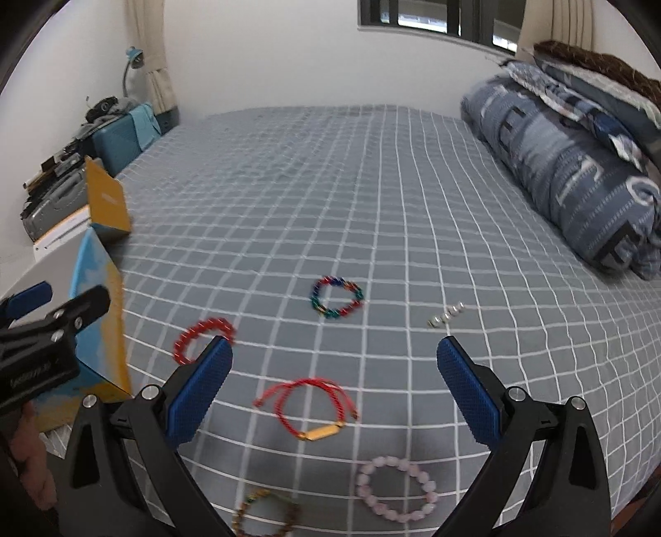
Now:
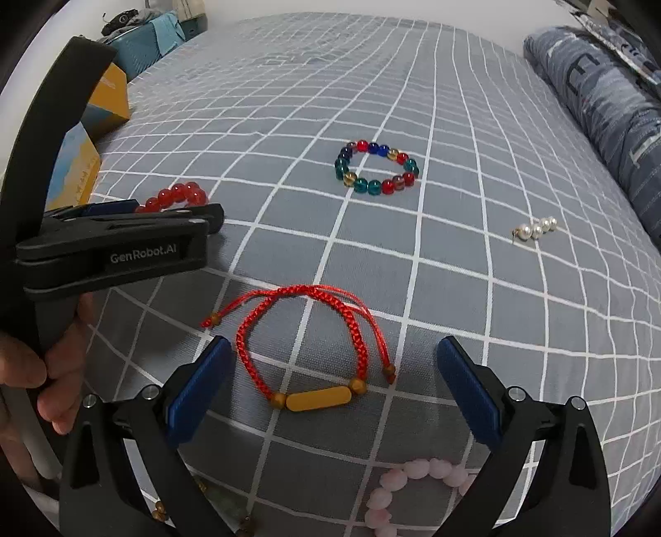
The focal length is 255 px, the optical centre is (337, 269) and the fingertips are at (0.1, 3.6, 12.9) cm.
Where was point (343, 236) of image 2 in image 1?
[321, 349]
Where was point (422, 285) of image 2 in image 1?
[368, 369]
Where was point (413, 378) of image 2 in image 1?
[369, 417]
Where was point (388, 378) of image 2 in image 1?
[355, 418]
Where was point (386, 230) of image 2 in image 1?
[345, 341]
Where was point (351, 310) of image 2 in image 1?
[331, 388]
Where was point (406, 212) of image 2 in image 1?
[356, 327]
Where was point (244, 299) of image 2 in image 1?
[274, 389]
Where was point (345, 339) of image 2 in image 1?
[330, 403]
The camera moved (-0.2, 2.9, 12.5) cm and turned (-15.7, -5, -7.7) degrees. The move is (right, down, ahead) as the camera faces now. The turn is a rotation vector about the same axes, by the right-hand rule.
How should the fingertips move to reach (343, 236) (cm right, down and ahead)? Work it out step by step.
Same point in image 1: (321, 349)
Lens distortion: too large to triangulate
Depth ≈ 14.9 cm
Right of the camera = (x − centre x) × depth / focal length = (343 − 337) × 14.9 / 255 = 0.4 cm
Down from the camera = (y − centre y) × depth / focal length = (236 − 269) × 14.9 / 255 = -1.9 cm
Offset = (right, down, depth) − fingertips = (0.4, -1.9, 14.9) − (0.1, 3.6, 12.9) = (0.3, -5.5, 2.0) cm
If I closed now, would that point be between the fingertips? no
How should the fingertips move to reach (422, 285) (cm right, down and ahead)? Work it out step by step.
Same point in image 1: (368, 369)
Lens distortion: small
Without the rotation = (368, 369) rotated by (15.7, 5, 7.7) degrees = (380, 300)
Shift in x = 380 − 422 = -42 px
Pixels from centre = 380 − 337 = 43 px
Depth = (focal length × move right − pixels from centre × move ahead) / shift = (255 × (-0.2) − 43 × 12.5) / (-42) = (-51 − 537.5) / (-42) = -588.5 / (-42) = 14.0 cm
Right of the camera = (x − centre x) × depth / focal length = (422 − 337) × 14.0 / 255 = 4.7 cm
Down from the camera = (y − centre y) × depth / focal length = (285 − 269) × 14.0 / 255 = 0.9 cm
Offset = (right, down, depth) − fingertips = (4.7, 0.9, 14.0) − (0.1, 3.6, 12.9) = (4.6, -2.7, 1.1) cm
If I closed now, would that point be between the fingertips? no
